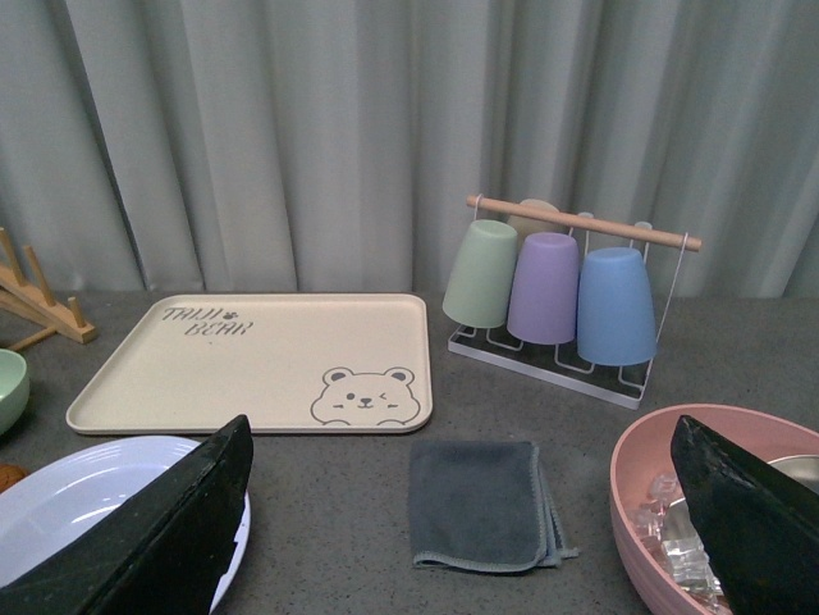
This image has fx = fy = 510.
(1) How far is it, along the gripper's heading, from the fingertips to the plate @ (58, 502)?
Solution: Approximately 20.1 cm
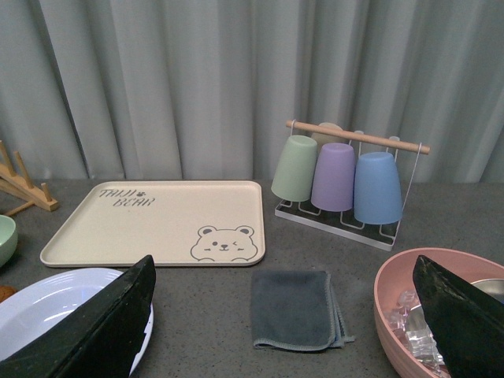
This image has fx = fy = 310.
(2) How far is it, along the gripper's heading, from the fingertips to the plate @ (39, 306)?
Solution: Approximately 20.5 cm
